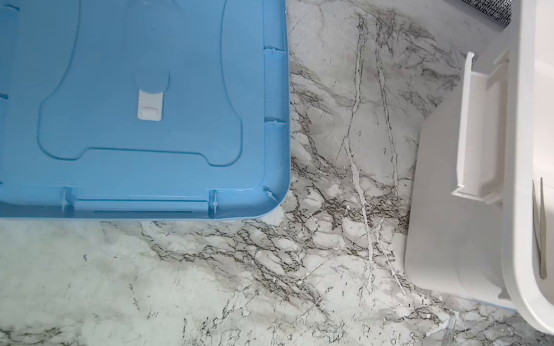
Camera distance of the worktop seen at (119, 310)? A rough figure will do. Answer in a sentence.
The worktop seen at (119, 310) lies at roughly 0.27 m from the camera.

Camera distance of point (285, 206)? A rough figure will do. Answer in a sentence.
Point (285, 206) lies at roughly 0.31 m from the camera.

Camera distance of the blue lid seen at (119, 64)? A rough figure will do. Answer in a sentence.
The blue lid seen at (119, 64) lies at roughly 0.33 m from the camera.

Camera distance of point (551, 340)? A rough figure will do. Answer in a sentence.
Point (551, 340) lies at roughly 0.31 m from the camera.

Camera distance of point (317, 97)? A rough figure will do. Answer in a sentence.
Point (317, 97) lies at roughly 0.35 m from the camera.

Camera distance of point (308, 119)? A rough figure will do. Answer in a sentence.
Point (308, 119) lies at roughly 0.34 m from the camera.

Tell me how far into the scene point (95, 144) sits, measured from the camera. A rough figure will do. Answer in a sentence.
Looking through the camera, point (95, 144) is about 0.30 m away.

